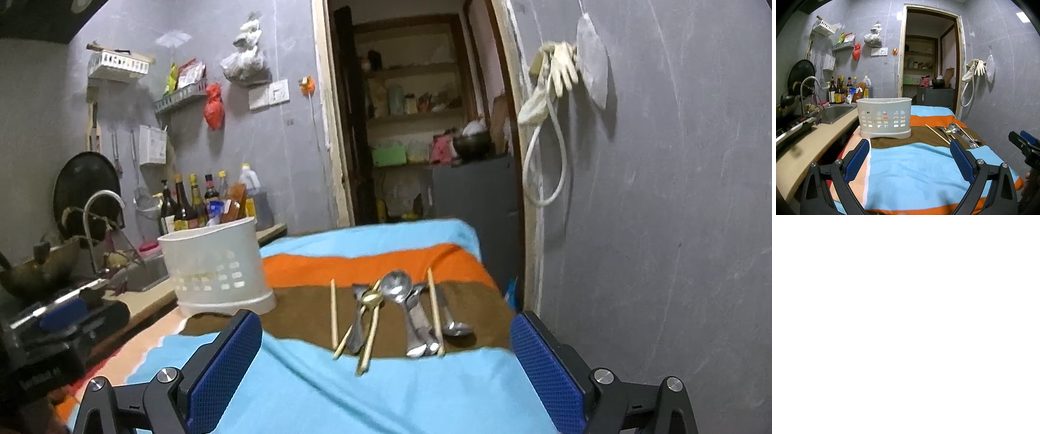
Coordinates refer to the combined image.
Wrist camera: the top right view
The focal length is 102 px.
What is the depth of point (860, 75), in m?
0.924
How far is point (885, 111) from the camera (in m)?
0.301
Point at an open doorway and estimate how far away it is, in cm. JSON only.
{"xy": [929, 74], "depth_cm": 224.3}
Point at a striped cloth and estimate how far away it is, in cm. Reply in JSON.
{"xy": [916, 165], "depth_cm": 21.2}
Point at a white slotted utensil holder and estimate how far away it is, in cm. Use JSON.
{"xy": [884, 119], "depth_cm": 30.9}
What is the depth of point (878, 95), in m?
0.999
